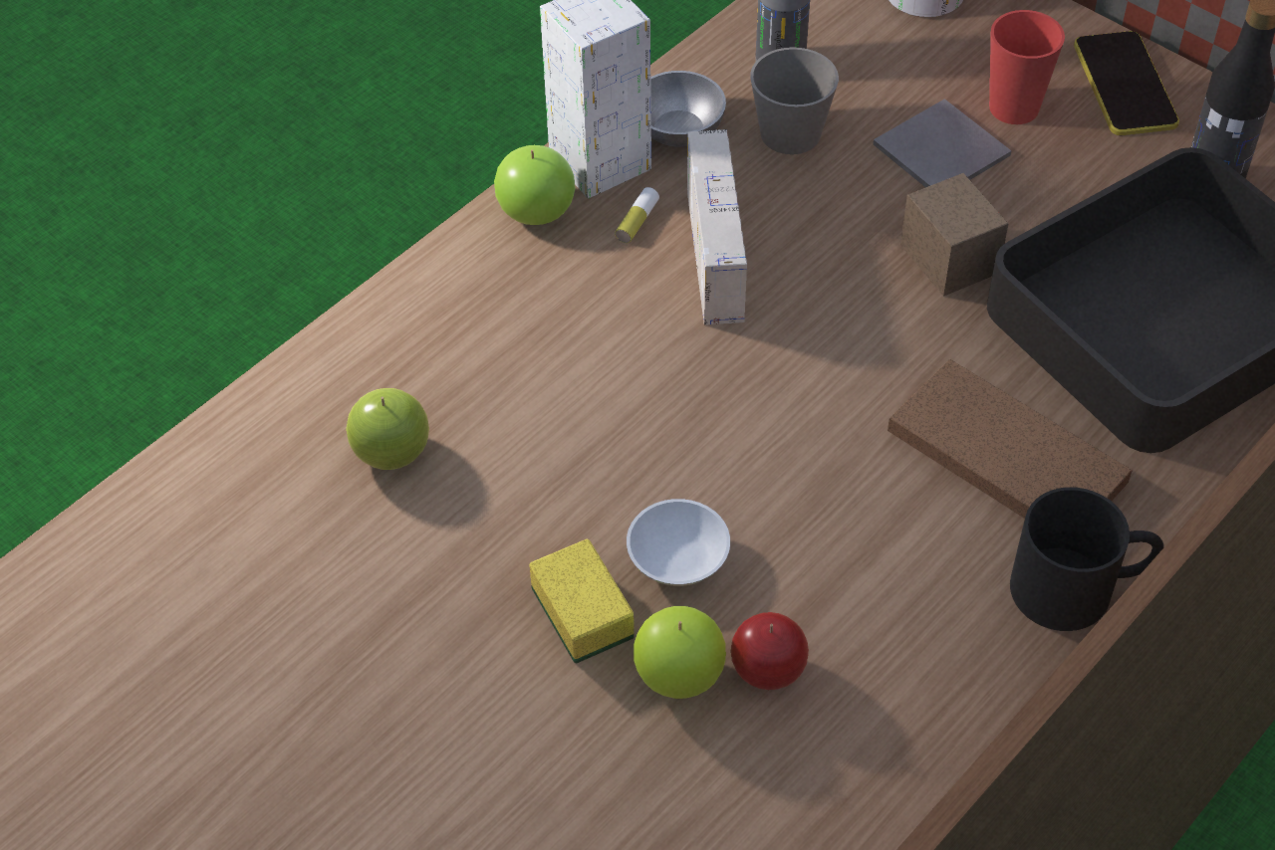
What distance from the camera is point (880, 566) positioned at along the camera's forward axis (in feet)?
5.648

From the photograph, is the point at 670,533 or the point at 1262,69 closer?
the point at 670,533

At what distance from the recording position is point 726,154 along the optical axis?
192.3 centimetres

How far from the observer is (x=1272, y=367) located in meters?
1.814

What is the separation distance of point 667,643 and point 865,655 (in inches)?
7.17

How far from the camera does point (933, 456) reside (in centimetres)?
178.8

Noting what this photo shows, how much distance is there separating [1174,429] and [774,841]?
1.771 feet

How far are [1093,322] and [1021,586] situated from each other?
338 millimetres

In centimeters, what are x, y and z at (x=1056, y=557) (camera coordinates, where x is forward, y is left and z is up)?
(172.0, -36.4, -11.6)

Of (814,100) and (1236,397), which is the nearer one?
(1236,397)

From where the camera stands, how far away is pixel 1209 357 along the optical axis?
1.861 meters

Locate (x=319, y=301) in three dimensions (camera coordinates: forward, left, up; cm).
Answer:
(318.1, 51.1, 19.9)

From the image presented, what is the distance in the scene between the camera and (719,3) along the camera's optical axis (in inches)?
142.74

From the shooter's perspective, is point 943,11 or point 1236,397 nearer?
point 1236,397

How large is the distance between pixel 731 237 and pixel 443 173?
1580 millimetres

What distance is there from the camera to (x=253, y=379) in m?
1.861

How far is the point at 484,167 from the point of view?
3.366 metres
